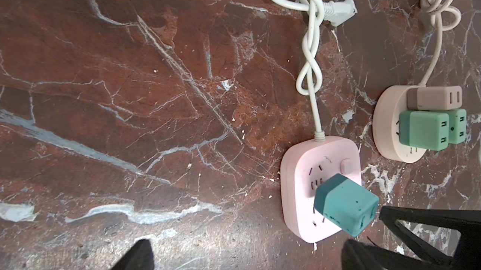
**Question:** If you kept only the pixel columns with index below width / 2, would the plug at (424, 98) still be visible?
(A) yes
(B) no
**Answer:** B

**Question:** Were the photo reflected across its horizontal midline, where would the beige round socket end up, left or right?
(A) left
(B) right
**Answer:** B

